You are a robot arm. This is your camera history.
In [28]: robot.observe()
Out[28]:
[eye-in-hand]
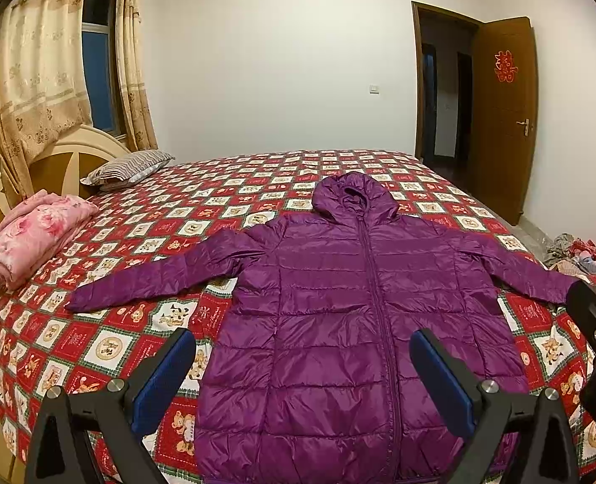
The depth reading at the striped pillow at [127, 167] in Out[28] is 1.30 meters.
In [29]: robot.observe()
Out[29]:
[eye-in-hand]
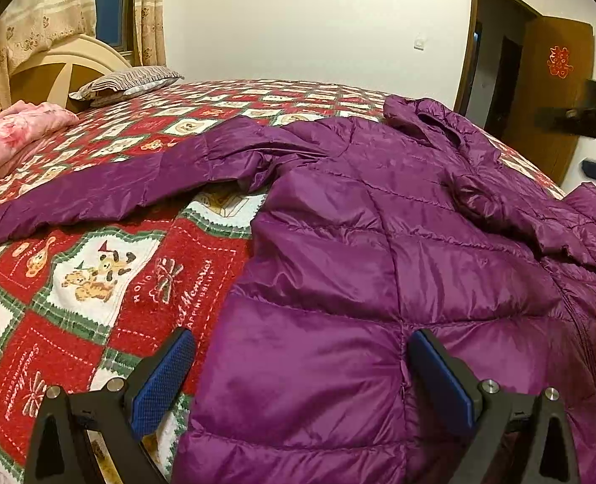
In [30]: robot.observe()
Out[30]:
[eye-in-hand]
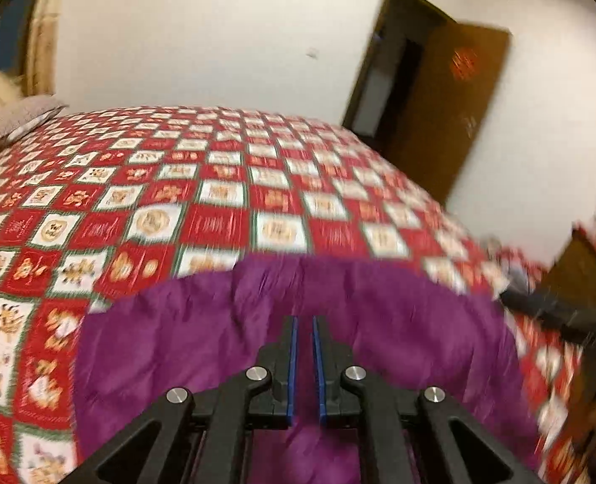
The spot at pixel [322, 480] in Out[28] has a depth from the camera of 0.17 meters.
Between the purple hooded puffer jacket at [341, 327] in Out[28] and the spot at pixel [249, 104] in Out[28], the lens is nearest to the purple hooded puffer jacket at [341, 327] in Out[28].
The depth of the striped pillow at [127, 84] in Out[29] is 0.91 meters.
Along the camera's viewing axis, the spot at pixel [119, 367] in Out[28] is 0.30 meters out.
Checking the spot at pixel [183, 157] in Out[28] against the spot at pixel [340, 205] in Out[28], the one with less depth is the spot at pixel [340, 205] in Out[28].
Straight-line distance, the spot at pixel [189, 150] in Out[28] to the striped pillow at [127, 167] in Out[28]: 1.07 meters.
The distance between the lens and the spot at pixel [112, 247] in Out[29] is 0.16 meters.
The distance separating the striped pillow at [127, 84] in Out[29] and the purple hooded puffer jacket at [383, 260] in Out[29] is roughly 1.42 meters.
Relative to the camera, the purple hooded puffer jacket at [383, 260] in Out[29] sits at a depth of 0.14 meters.
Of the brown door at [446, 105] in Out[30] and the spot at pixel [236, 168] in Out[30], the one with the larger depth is the brown door at [446, 105] in Out[30].
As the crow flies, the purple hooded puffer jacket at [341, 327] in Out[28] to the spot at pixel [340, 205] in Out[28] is 0.40 meters.
